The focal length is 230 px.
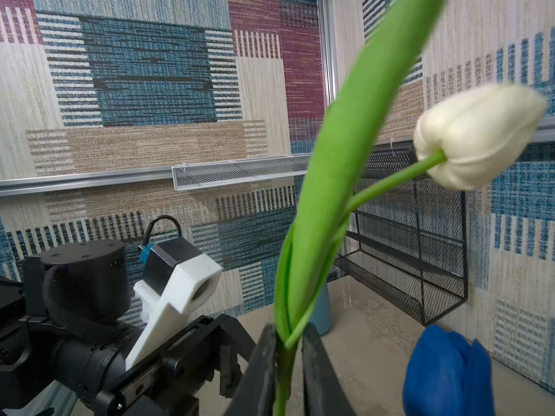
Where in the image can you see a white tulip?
[476, 132]

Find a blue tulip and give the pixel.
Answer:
(447, 371)

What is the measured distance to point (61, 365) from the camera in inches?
8.13

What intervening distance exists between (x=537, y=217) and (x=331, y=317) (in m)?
0.417

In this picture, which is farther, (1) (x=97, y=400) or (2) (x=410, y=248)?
(2) (x=410, y=248)

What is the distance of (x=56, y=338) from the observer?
0.711 feet

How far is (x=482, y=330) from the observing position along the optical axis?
0.445 meters

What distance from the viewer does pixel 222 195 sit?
0.673m

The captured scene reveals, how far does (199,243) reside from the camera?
66.8 centimetres

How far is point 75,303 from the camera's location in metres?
0.197

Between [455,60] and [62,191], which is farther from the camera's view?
[62,191]

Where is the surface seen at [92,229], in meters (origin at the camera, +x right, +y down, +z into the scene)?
(-0.436, 0.048, 0.581)

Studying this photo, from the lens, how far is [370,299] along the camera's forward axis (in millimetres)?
635

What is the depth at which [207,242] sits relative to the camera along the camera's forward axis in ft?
2.215

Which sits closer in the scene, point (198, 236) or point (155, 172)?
point (155, 172)

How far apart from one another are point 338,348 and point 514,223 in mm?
390

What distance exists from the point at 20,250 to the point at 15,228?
0.151ft

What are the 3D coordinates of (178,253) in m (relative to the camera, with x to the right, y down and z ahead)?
(-0.071, 0.031, 0.174)

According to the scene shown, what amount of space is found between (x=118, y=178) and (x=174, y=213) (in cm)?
14.4
